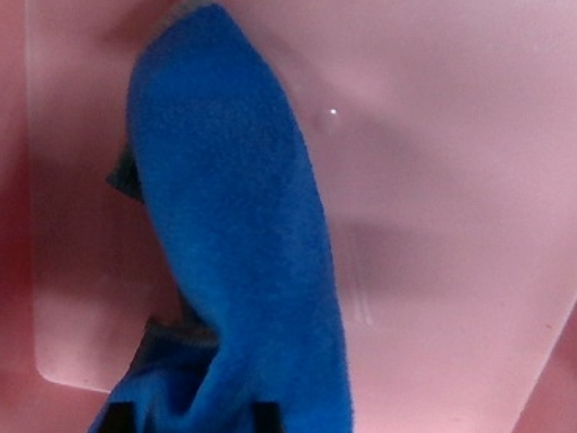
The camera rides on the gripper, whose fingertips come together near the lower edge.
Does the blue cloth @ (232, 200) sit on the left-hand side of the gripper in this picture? No.
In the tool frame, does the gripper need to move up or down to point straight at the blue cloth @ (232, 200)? up
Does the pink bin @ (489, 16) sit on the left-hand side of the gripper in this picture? No.
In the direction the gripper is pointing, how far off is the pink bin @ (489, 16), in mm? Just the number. 45
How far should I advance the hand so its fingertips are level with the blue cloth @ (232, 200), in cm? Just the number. 0.6
